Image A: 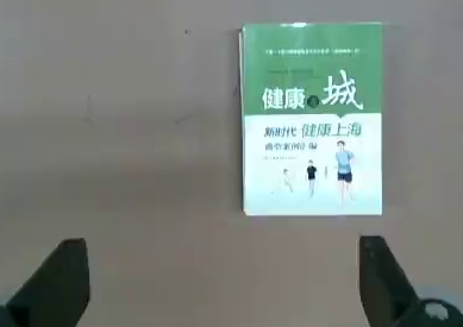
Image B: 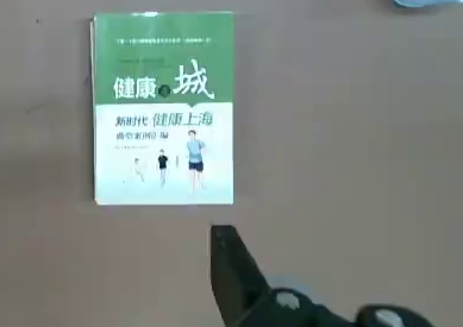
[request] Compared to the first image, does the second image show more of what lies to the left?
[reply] no
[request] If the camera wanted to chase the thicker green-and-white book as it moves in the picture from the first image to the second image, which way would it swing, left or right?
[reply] left
